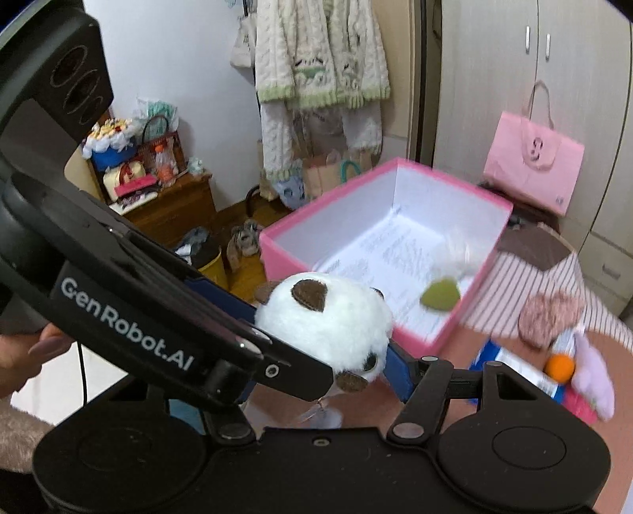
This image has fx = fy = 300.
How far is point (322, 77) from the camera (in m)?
0.873
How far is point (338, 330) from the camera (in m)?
0.123
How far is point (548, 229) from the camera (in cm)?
51.1
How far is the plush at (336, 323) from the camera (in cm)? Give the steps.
Actual span ≈ 6.0 cm
Opposite edges: (281, 281), (385, 360)
Apparent span = √((385 − 281)² + (360 − 281)²) = 131 px
Depth = focal length × actual span / apparent span = 300 × 6.0 / 131 = 13.7 cm
